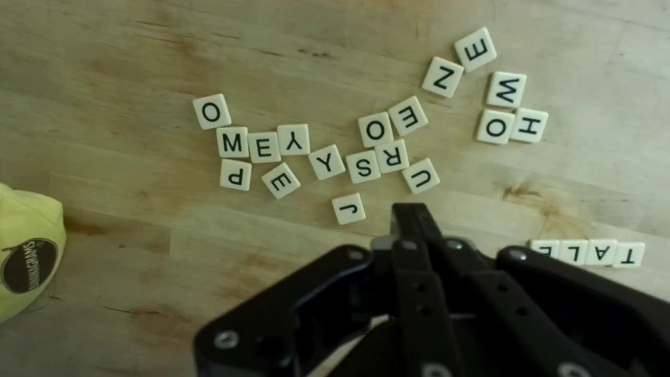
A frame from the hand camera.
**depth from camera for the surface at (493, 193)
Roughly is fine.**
25 cm

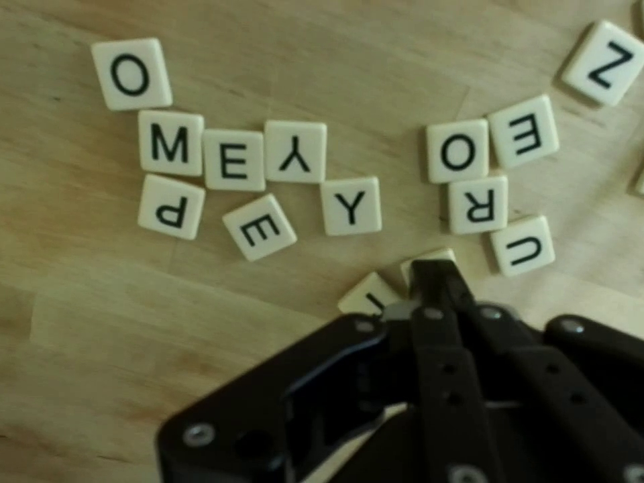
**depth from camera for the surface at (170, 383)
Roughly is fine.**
20 cm

